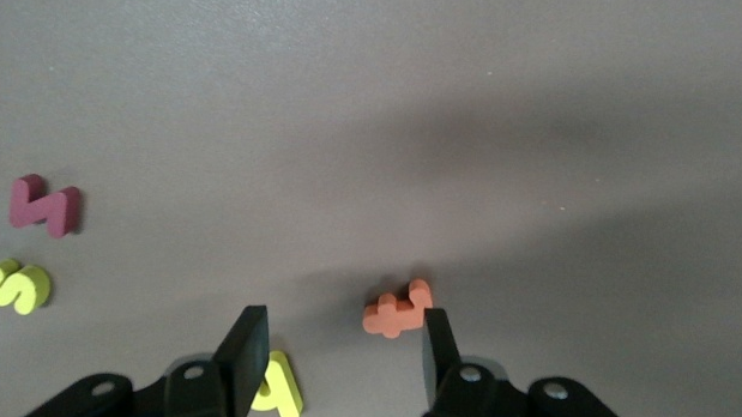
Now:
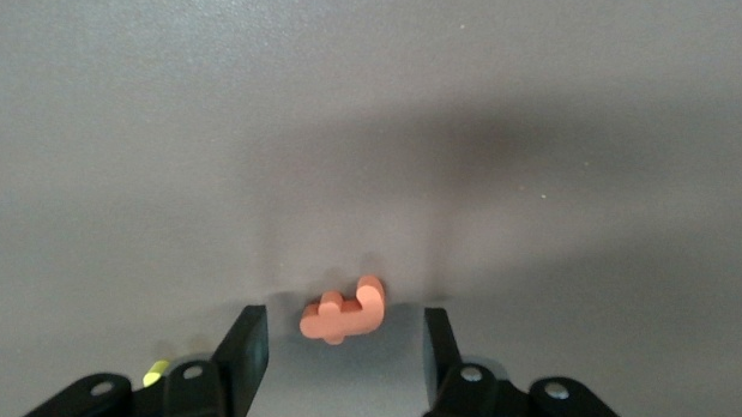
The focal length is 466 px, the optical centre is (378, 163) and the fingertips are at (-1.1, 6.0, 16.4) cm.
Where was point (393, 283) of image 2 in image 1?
[438, 283]
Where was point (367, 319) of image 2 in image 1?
[418, 315]
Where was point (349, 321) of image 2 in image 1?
[404, 318]
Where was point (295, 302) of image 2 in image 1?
[356, 302]
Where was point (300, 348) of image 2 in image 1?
[362, 342]
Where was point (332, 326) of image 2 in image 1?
[389, 322]
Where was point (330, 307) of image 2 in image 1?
[387, 306]
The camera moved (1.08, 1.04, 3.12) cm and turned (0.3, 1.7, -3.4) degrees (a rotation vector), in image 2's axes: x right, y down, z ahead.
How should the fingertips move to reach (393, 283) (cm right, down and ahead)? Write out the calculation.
In image 1: (438, 283)
Lens distortion: small
With the camera's turn undone = (438, 283) rotated by (-0.3, -1.7, 3.4) degrees = (417, 288)
Parallax in x = 417 − 393 = 24 px
Pixels from centre = 417 − 378 = 39 px
Depth = (focal length × move right − pixels from centre × move ahead) ÷ parallax = (466 × 1.08 − 39 × 3.12) ÷ 24 = (503.28 − 121.68) ÷ 24 = 381.6 ÷ 24 = 15.9 cm
Right of the camera = (x − centre x) × depth ÷ focal length = (393 − 378) × 15.9 ÷ 466 = 0.5 cm
Down from the camera = (y − centre y) × depth ÷ focal length = (283 − 163) × 15.9 ÷ 466 = 4.1 cm
Offset = (right, down, depth) − fingertips = (0.5, 4.1, 15.9) − (-1.1, 6.0, 16.4) = (1.6, -1.9, -0.5) cm
Between the fingers? no
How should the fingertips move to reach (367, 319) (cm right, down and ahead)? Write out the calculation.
In image 1: (418, 315)
Lens distortion: small
With the camera's turn undone = (418, 315) rotated by (-0.3, -1.7, 3.4) degrees = (395, 319)
Parallax in x = 395 − 367 = 28 px
Pixels from centre = 395 − 378 = 17 px
Depth = (focal length × move right − pixels from centre × move ahead) ÷ parallax = (466 × 1.08 − 17 × 3.12) ÷ 28 = (503.28 − 53.04) ÷ 28 = 450.24 ÷ 28 = 16.1 cm
Right of the camera = (x − centre x) × depth ÷ focal length = (367 − 378) × 16.1 ÷ 466 = -0.4 cm
Down from the camera = (y − centre y) × depth ÷ focal length = (319 − 163) × 16.1 ÷ 466 = 5.4 cm
Offset = (right, down, depth) − fingertips = (-0.4, 5.4, 16.1) − (-1.1, 6.0, 16.4) = (0.7, -0.6, -0.3) cm
Between the fingers? yes
